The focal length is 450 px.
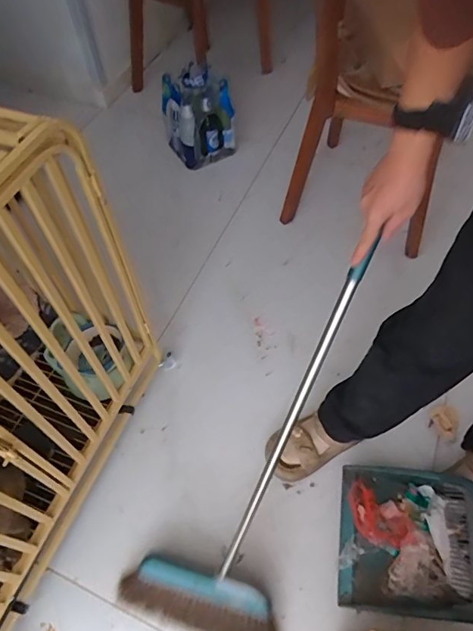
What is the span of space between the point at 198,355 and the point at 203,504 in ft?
1.253

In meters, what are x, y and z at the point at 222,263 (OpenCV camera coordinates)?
(-0.044, -0.159, 1.390)

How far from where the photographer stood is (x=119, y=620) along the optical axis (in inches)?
34.92

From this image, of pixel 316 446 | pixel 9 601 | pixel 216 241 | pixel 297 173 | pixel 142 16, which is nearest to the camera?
pixel 9 601

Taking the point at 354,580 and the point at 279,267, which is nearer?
the point at 354,580

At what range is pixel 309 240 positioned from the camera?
55.11 inches

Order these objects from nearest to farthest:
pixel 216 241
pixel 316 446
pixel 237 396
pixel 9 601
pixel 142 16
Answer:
pixel 9 601 → pixel 316 446 → pixel 237 396 → pixel 216 241 → pixel 142 16

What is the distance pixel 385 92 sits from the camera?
1.112m

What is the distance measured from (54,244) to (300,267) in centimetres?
69.9

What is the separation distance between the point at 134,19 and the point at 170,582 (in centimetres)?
178.8

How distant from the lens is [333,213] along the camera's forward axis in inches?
57.08

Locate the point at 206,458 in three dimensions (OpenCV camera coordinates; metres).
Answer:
(-0.073, 0.346, 1.086)

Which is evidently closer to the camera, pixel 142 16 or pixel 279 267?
pixel 279 267

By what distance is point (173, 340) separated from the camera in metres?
1.251

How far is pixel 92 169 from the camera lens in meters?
0.673

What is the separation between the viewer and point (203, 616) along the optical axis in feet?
2.871

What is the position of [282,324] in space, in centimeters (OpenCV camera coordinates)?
(12.8, 2.4, 125.6)

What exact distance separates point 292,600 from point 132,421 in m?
0.521

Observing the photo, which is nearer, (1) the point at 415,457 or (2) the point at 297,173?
(1) the point at 415,457

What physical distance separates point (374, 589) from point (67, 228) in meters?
0.944

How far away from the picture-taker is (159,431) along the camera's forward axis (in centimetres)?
110.9

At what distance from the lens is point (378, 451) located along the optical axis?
1.077 m

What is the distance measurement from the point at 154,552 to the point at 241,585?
0.624 ft
